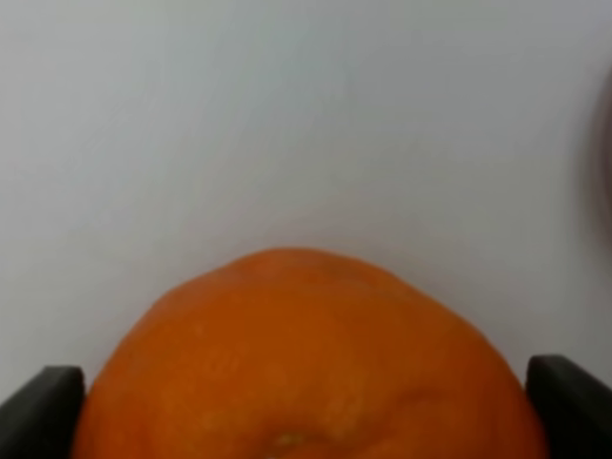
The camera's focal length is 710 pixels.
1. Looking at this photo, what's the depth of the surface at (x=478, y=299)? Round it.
0.14 m
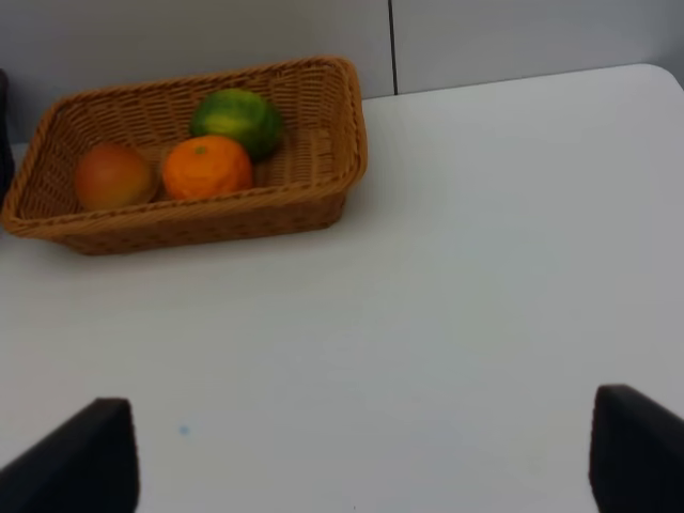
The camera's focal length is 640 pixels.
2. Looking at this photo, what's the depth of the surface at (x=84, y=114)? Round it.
0.62 m
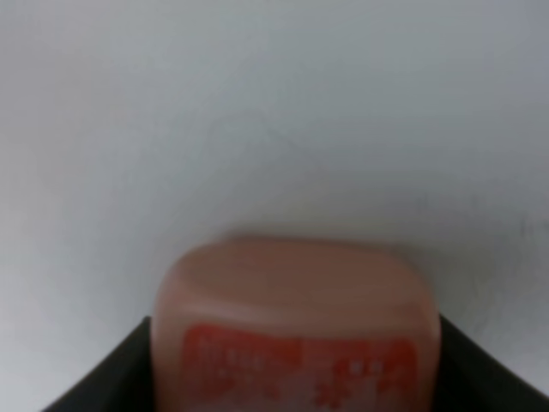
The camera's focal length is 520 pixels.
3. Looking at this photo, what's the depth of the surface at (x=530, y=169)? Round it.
0.11 m
